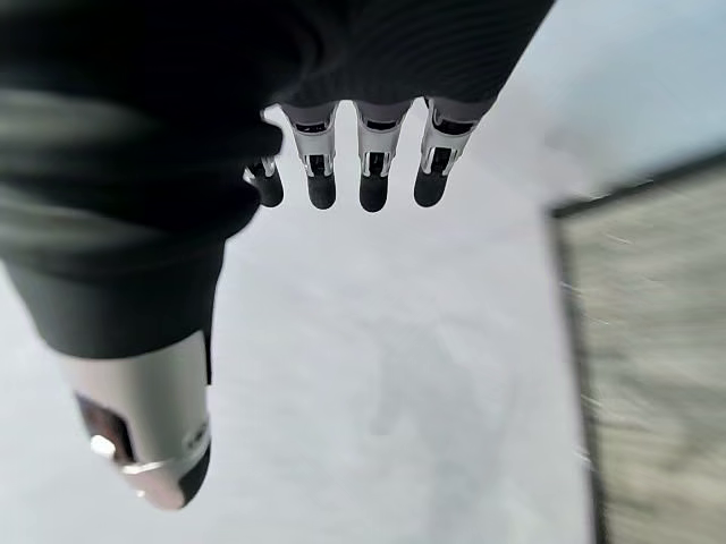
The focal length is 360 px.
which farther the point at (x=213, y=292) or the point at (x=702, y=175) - The point at (x=702, y=175)
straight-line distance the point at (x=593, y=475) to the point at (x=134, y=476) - 0.740 m
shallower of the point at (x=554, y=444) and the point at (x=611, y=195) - The point at (x=554, y=444)
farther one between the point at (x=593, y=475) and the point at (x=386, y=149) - The point at (x=593, y=475)
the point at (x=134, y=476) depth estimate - 0.071 m
